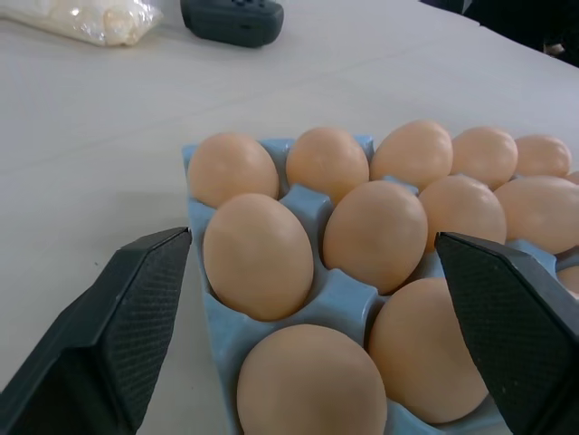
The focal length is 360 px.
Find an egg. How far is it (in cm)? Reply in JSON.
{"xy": [308, 382], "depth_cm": 9.0}
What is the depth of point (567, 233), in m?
0.151
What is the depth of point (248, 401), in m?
0.095
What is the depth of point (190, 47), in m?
0.319
